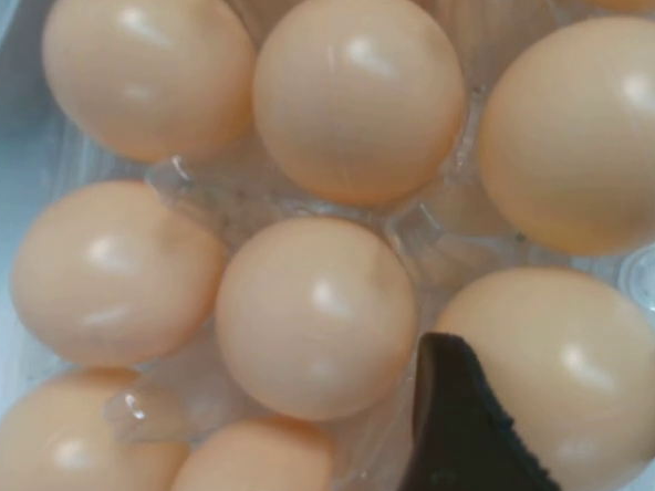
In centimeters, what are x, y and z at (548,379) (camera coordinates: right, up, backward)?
(3.8, -2.3, -11.6)

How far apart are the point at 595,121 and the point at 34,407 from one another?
0.133 meters

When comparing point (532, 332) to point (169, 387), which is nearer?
point (532, 332)

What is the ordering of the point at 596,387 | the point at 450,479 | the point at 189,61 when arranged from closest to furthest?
1. the point at 450,479
2. the point at 596,387
3. the point at 189,61

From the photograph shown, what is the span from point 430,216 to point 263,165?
1.61 inches

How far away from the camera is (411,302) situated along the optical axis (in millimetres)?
144

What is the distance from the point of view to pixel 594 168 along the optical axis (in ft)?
0.383

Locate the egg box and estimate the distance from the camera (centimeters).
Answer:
(436, 243), 15.2 centimeters

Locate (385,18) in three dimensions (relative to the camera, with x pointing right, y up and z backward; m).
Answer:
(0.011, 0.044, -0.130)

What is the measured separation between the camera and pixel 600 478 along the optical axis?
0.385 feet

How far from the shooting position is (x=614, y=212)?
0.392 ft

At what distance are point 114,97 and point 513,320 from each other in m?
0.091

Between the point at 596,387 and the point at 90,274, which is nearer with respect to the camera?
the point at 596,387

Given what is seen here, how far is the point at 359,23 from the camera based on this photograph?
12.9 centimetres

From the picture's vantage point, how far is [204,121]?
0.480ft

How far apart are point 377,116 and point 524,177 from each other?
0.097 ft

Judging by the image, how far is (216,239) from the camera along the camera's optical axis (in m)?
0.157

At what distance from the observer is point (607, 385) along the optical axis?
0.115 meters
